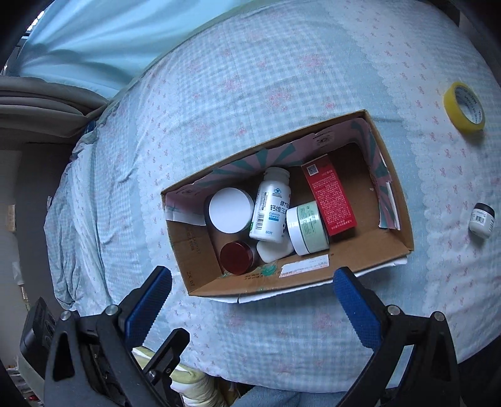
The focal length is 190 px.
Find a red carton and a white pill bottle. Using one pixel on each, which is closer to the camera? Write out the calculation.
Red carton: pixel (336, 211), depth ~ 22.8 cm
White pill bottle: pixel (274, 193), depth ~ 25.4 cm
Compare the depths: 22.8 < 25.4
Closer: red carton
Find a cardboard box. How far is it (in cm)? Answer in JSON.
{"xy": [381, 236], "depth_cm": 20.2}
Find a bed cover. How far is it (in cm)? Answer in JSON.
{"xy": [282, 67], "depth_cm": 27.7}
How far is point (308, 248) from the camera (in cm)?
23.1
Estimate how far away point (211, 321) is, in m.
0.368
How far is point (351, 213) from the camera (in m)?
0.221
